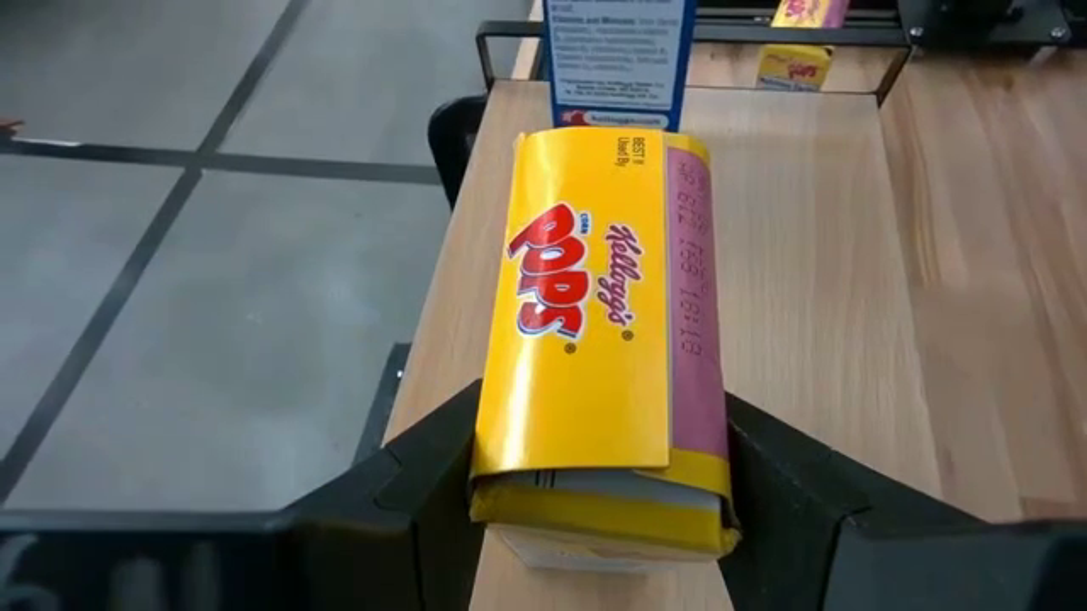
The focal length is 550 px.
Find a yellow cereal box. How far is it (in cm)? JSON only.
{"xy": [595, 323], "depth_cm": 8.3}
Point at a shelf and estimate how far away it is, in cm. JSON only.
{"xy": [816, 289], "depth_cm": 21.5}
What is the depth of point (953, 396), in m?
0.334
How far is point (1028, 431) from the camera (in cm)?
32.1
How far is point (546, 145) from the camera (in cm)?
10.2
